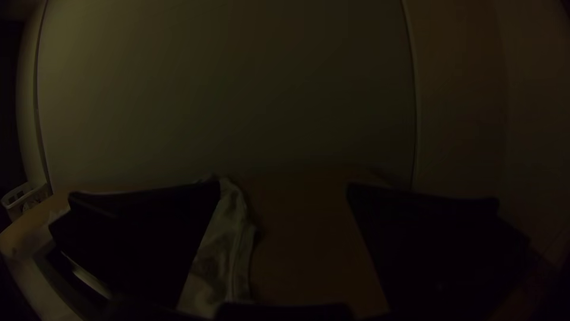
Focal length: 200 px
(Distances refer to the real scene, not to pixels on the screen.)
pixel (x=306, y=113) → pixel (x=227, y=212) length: 35.6 cm
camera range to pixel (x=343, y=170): 52.5 cm
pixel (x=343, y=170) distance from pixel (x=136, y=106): 66.0 cm
